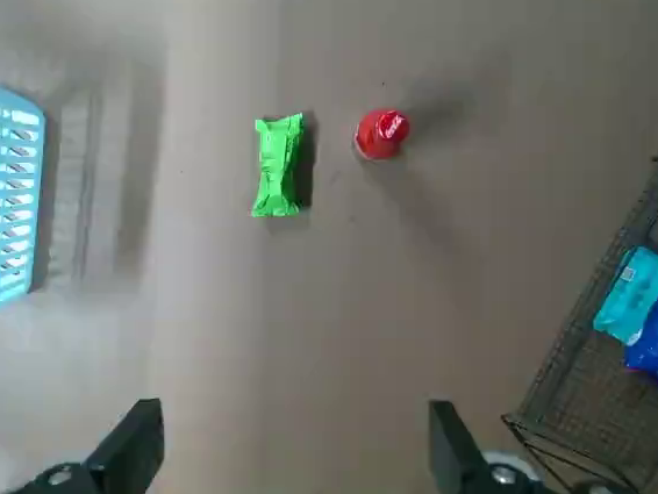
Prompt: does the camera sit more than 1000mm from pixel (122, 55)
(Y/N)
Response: N

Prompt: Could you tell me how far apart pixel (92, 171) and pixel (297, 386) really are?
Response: 388mm

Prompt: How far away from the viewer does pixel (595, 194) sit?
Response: 582mm

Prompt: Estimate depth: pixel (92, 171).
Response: 566mm

